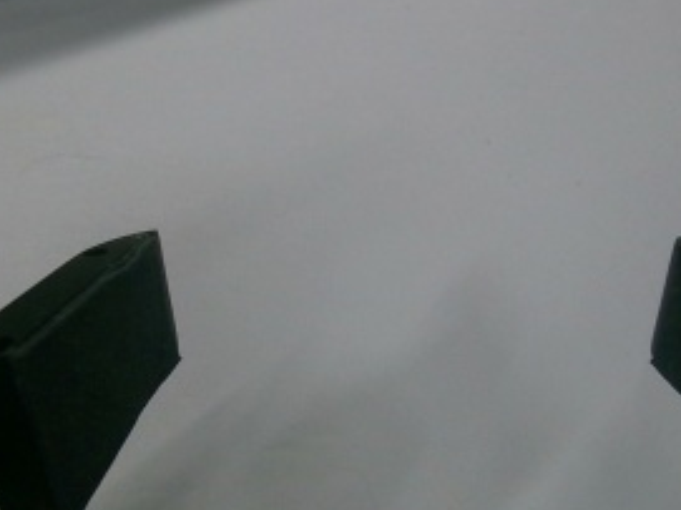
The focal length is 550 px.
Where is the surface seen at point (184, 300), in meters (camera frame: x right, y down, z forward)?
(-0.039, 0.011, 0.139)

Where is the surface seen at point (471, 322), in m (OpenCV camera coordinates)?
(0.035, 0.018, 0.144)

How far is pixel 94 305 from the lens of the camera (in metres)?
0.07

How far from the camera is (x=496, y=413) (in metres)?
0.13

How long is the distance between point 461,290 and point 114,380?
9.7cm

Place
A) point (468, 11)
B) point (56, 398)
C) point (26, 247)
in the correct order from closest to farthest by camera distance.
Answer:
point (56, 398)
point (26, 247)
point (468, 11)

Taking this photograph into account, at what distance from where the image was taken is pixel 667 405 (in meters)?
0.14

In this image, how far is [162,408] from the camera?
12.2cm

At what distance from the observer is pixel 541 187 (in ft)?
0.58

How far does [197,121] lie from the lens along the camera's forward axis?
0.18 m

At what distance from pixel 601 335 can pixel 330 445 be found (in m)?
0.08

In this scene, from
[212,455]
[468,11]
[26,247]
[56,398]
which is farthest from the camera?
[468,11]

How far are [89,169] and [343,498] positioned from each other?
114 mm

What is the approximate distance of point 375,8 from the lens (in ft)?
0.74

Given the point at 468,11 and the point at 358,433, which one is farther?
the point at 468,11

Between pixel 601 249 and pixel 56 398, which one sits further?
pixel 601 249

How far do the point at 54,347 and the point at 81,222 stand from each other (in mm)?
91

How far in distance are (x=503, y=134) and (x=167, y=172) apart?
0.371 ft

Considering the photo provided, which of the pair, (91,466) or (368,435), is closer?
(91,466)

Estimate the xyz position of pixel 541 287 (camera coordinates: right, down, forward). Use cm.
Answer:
(5.8, 0.9, 15.3)

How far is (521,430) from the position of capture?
0.420ft

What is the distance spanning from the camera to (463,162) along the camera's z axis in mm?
180

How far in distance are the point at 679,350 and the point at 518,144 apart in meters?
0.12
